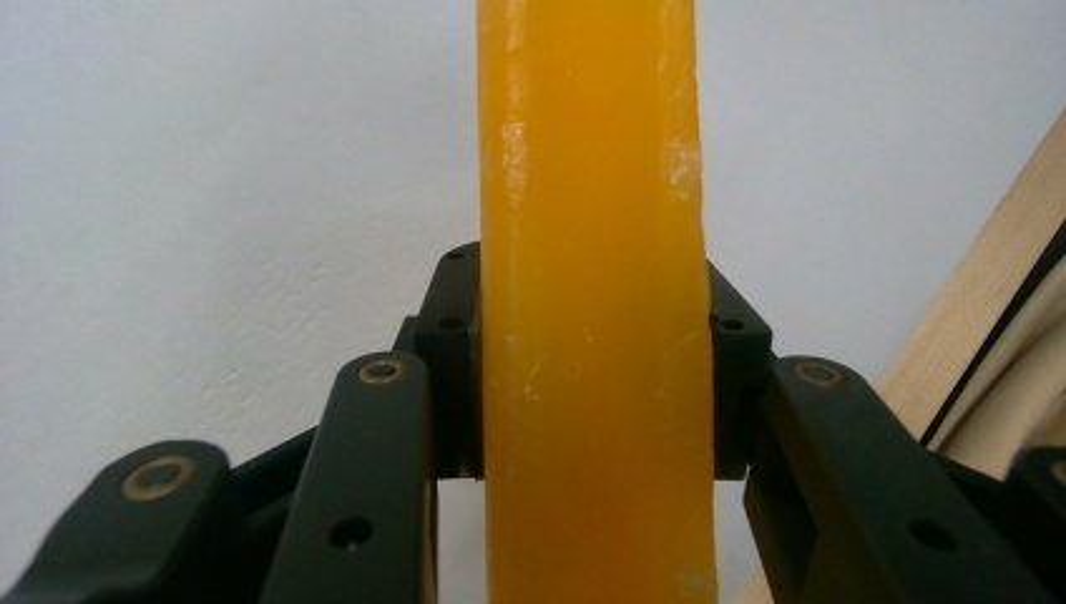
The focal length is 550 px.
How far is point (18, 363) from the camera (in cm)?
16.7
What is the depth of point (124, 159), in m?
0.178
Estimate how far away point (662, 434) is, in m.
0.077
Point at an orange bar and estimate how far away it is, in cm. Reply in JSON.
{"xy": [594, 270], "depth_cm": 7.8}
